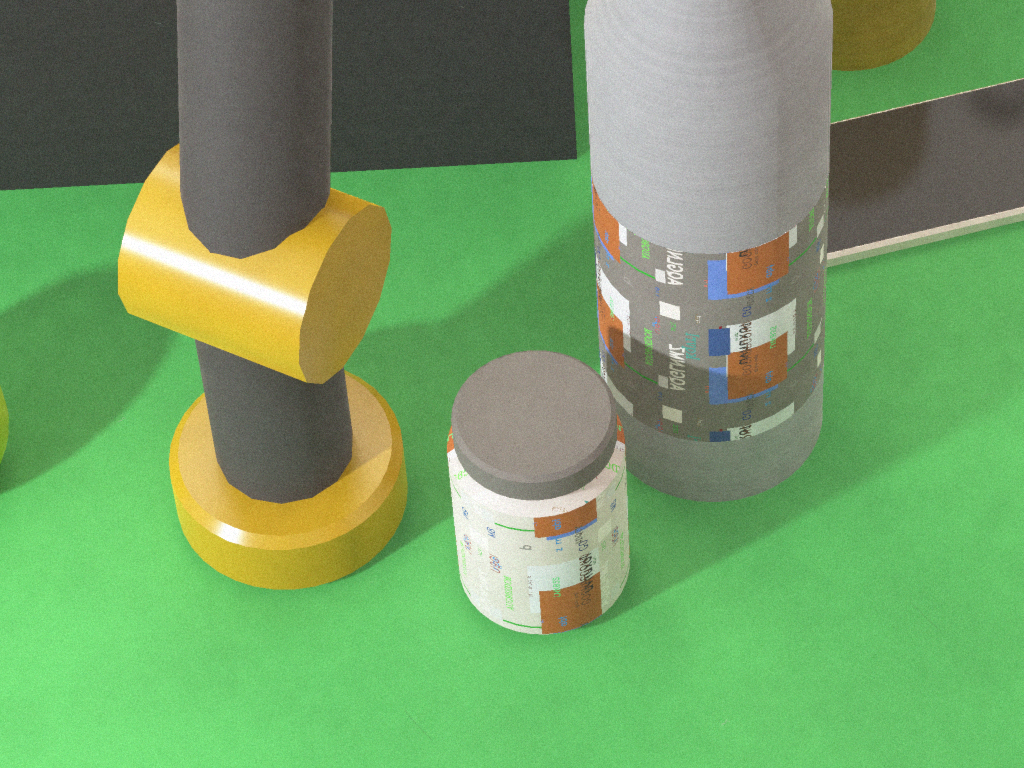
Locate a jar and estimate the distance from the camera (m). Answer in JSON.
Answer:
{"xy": [539, 492], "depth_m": 1.431}

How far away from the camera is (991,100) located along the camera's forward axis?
1.650 m

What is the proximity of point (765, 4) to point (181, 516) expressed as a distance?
336mm

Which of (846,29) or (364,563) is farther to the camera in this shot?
(846,29)

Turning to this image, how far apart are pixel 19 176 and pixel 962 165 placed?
15.56 inches

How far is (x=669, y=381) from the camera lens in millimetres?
1485

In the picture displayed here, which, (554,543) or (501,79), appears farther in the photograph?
(501,79)

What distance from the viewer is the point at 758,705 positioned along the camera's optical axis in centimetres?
148.4

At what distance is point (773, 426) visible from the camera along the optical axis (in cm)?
151.2

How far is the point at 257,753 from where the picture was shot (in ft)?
4.861

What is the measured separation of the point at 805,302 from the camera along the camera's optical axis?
4.816 ft

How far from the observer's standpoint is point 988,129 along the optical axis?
1.641 metres

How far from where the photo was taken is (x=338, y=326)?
1.425m

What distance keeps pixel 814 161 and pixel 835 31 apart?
0.258m

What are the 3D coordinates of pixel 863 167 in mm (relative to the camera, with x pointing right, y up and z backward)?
(146, 90, -1631)

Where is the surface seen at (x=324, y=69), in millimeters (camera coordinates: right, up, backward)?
(-65, 109, -1359)

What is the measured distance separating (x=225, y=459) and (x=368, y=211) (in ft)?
0.461
